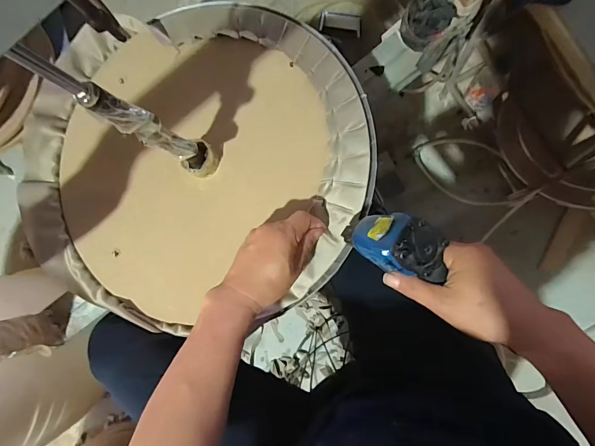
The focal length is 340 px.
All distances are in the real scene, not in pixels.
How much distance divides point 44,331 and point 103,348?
29.9 cm

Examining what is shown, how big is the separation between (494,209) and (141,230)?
88.0 cm

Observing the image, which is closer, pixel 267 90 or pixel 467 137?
pixel 267 90

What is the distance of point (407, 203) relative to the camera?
1.045m

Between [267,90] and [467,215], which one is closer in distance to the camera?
[267,90]

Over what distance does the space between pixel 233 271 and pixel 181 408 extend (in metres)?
0.148

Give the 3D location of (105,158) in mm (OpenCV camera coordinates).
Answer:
(-310, -103, 547)

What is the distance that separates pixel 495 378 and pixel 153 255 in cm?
51.6

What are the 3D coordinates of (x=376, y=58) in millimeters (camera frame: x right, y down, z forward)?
(144, -301, 644)

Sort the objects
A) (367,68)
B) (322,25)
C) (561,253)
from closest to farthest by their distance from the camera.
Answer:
1. (367,68)
2. (561,253)
3. (322,25)

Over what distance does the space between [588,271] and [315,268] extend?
0.867 m

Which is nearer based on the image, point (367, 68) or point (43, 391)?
point (367, 68)

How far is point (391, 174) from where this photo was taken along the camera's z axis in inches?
37.95

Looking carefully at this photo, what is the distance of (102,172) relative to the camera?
548mm

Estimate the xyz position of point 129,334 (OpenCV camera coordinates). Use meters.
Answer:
(-0.241, 0.160, 0.481)

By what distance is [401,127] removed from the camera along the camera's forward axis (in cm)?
103.4

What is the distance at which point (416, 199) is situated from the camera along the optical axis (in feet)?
3.378

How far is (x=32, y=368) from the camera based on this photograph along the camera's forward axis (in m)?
0.712

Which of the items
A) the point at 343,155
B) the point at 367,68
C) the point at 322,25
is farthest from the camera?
the point at 322,25

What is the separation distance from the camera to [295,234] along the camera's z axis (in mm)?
400

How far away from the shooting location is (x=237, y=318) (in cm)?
36.4

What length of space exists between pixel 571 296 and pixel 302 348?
73.7 centimetres

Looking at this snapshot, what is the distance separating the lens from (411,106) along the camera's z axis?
1032 mm
